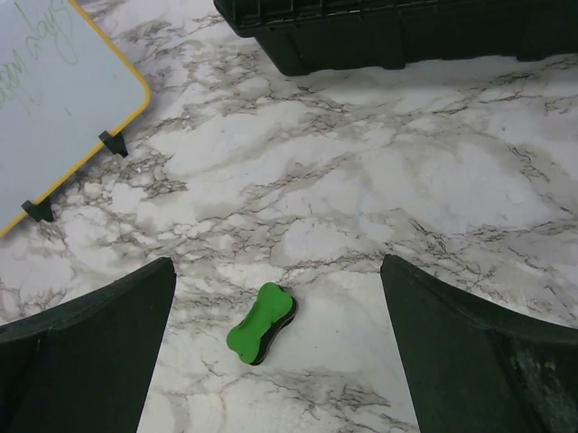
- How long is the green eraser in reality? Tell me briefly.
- Somewhere around 72 mm.
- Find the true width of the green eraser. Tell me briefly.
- About 31 mm across.
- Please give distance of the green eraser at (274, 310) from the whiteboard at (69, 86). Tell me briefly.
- About 381 mm.
